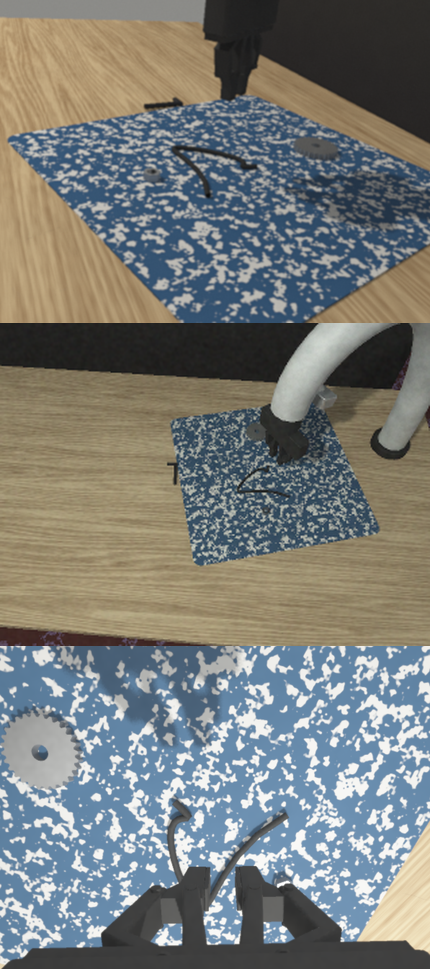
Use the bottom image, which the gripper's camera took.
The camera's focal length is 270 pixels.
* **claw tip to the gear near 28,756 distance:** 180 millimetres
